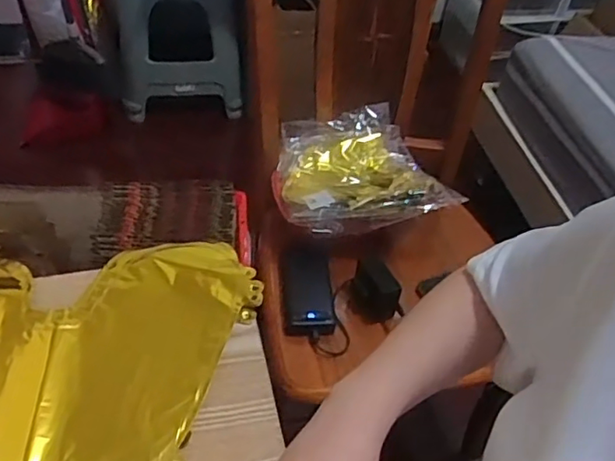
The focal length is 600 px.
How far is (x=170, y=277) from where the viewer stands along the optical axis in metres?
0.514

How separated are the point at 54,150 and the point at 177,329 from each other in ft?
5.668

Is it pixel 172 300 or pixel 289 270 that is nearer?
pixel 172 300

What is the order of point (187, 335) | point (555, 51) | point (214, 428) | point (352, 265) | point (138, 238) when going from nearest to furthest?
point (214, 428), point (187, 335), point (138, 238), point (352, 265), point (555, 51)

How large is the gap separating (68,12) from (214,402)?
1.628 metres

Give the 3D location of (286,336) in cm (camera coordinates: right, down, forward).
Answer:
(-3.1, 15.9, 89.5)

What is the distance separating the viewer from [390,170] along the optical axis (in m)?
1.049

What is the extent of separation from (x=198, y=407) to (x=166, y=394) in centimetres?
2.8

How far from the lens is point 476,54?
1.206 meters

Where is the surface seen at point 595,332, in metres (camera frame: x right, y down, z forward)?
(0.149, 0.052, 0.308)

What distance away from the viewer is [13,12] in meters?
2.480

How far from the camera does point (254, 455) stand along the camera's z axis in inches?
16.72

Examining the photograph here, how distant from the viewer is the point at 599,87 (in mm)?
1723

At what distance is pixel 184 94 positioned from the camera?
192.3 centimetres

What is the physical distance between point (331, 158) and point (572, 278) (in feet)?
2.450

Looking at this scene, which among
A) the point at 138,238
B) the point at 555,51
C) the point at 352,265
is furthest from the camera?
the point at 555,51

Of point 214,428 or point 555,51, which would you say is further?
point 555,51

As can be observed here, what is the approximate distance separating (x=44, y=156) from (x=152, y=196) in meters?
1.306

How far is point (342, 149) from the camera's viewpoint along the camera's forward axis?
1079 millimetres

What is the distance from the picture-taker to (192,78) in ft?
6.274

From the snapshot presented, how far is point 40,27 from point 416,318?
5.954ft

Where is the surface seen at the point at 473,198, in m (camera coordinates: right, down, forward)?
(0.546, -0.104, 1.958)
